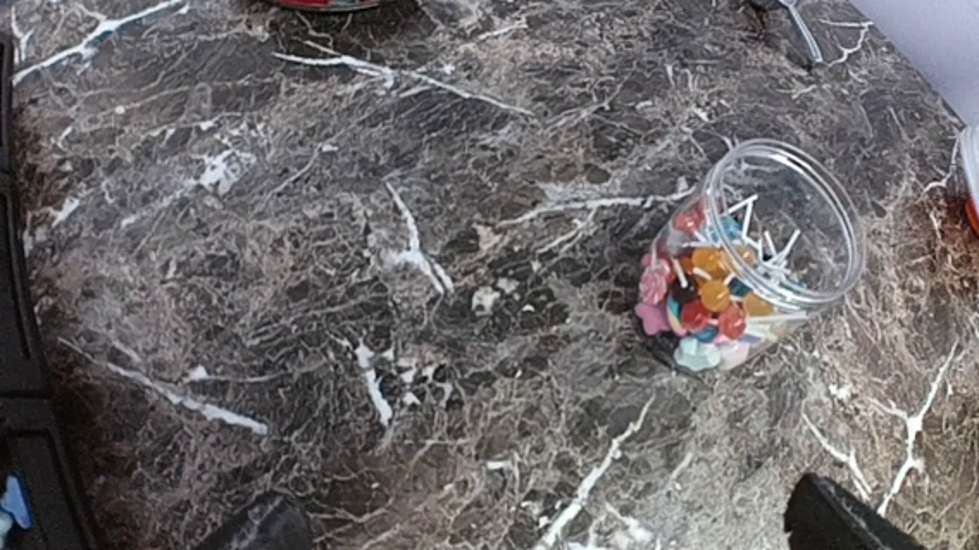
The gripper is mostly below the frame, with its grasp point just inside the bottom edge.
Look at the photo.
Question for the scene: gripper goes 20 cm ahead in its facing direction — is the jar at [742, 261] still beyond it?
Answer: no
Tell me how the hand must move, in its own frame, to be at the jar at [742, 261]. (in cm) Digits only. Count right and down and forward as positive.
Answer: (+8.3, +2.9, +14.8)
